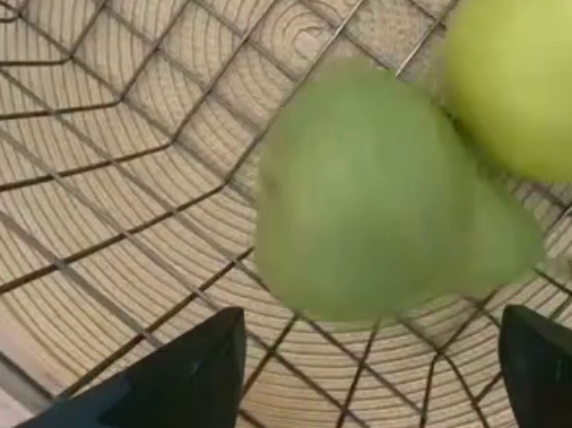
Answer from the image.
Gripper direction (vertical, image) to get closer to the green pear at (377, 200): up.
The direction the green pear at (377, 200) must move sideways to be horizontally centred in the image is left.
